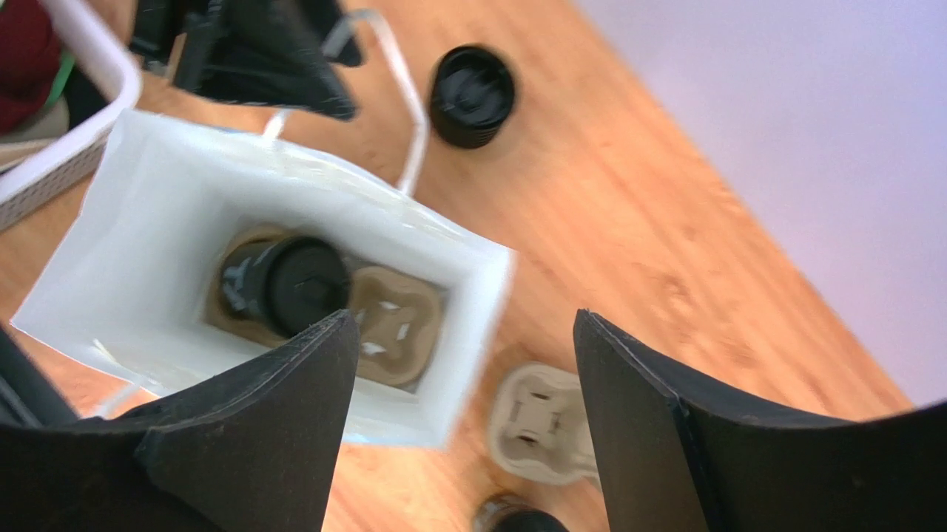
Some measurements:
the white bag near (145, 188) offset from the gripper tips along pointing direction: 127 millimetres
the cup tray near (394, 324) lateral position vs fingertips: left: 77 millimetres
the takeout coffee near (284, 283) left/right of gripper: left
depth to the cup tray near (394, 324): 504 millimetres
the white bag near (145, 188) side-to-side offset from the fingertips: left: 188 millimetres
